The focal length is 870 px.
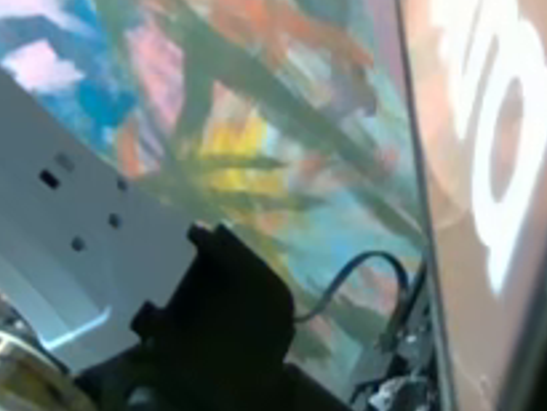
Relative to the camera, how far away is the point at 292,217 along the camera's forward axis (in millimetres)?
1333

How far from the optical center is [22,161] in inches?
14.02

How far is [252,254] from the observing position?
0.410 meters

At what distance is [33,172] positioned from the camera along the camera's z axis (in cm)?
35.7

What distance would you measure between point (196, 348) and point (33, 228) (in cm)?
8.7

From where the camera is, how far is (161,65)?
1.220 m

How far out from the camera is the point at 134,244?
0.375 meters

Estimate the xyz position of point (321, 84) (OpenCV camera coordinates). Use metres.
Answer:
(0.064, -0.154, 1.097)

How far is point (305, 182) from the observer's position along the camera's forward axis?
1258 millimetres

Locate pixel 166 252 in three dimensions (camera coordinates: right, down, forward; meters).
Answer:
(-0.042, 0.019, 0.384)

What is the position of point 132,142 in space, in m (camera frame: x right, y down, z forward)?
(-0.205, -0.098, 1.383)

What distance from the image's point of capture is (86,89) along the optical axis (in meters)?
1.339

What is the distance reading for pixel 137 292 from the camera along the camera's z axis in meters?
0.371
